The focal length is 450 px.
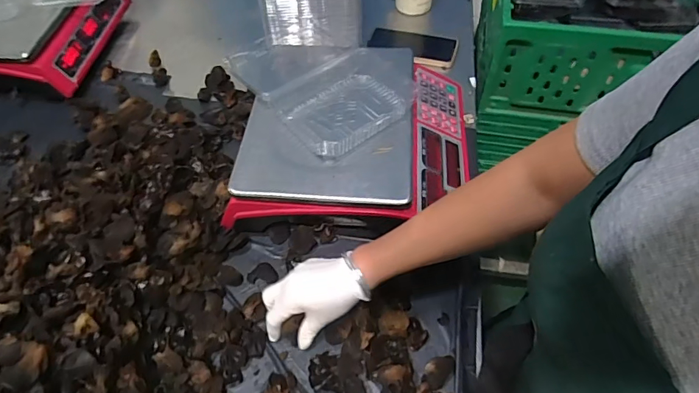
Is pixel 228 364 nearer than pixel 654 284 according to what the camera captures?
No

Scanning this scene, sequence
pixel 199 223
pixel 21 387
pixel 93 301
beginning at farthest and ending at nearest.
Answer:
pixel 199 223, pixel 93 301, pixel 21 387

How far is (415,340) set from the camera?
1.716 ft

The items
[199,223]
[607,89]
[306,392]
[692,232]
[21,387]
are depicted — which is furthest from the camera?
[607,89]

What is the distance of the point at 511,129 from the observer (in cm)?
87.9

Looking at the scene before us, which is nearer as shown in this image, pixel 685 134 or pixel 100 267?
pixel 685 134

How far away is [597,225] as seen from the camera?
27.4cm

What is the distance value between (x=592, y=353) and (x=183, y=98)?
0.751 meters

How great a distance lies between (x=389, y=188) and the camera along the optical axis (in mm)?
531

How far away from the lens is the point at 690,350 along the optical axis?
214 millimetres

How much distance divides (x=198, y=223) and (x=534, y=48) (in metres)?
0.570

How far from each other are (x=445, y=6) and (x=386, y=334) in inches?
28.82

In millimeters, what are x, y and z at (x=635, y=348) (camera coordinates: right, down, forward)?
(144, 76, 227)

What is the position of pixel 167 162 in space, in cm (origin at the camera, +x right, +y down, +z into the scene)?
(-26.2, -4.9, 65.0)

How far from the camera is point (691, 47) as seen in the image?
282mm

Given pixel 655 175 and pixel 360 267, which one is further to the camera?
pixel 360 267

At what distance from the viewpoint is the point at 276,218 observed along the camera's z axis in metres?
0.579

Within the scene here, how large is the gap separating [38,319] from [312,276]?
278mm

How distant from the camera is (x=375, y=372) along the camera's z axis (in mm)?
511

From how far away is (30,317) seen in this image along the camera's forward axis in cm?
45.5

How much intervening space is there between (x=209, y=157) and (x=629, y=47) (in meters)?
0.654

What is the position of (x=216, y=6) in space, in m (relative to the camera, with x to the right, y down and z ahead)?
(-0.295, -0.420, 0.999)

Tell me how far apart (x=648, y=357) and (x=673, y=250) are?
5.8 cm
